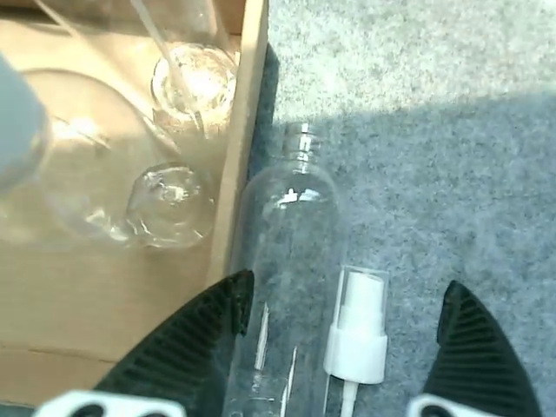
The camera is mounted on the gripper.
Query: The uncapped bottle located at (282, 226): less than 120 millimetres from camera?
Result: no
Query: The cardboard box located at (254, 78): less than 300 millimetres from camera?
Result: yes
Query: The spot at pixel (281, 182): less than 92 millimetres from camera?
Result: no
Query: The spot at pixel (230, 101): less than 250 millimetres from camera?
Result: yes
